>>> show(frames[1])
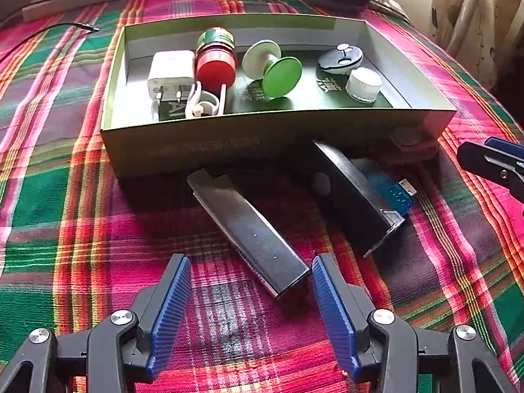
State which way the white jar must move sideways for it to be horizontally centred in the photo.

Left.

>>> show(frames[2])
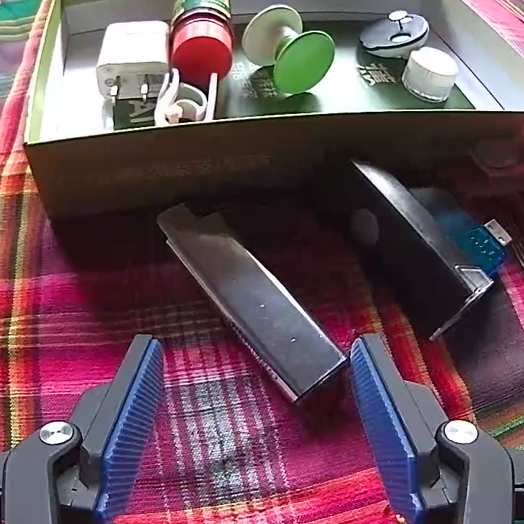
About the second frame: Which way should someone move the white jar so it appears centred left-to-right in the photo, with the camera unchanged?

Left.

